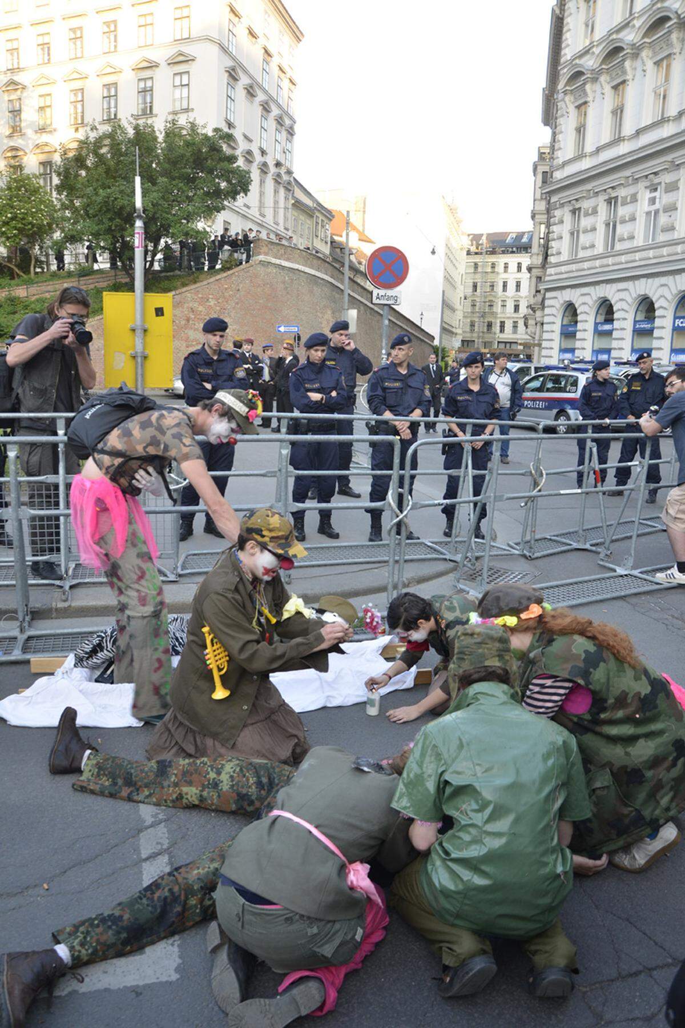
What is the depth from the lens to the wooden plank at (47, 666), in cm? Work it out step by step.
Opposite edges: (29, 661), (65, 661)
Real span across the view ≈ 21.4 cm
Apparent span = 65 − 29 = 36 px
Focal length ≈ 800 px
Distance = focal length × real span / apparent span = 800 × 21.4 / 36 = 475.6 cm
